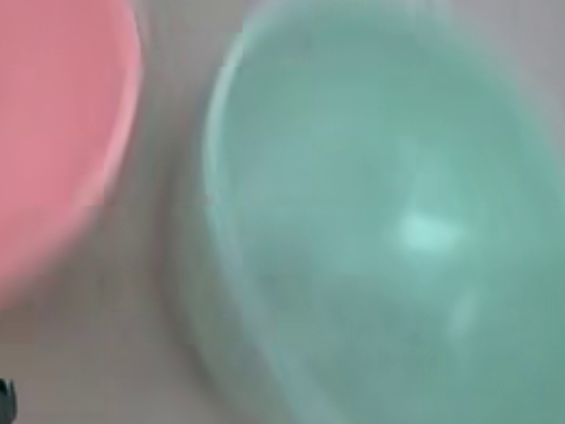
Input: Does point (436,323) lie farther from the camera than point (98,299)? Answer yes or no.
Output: yes
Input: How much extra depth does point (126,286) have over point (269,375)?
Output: roughly 4.0cm
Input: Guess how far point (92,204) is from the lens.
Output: roughly 18.2cm
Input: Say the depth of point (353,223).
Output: roughly 27.0cm
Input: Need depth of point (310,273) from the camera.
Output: roughly 25.6cm
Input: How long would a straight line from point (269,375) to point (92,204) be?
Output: roughly 5.3cm
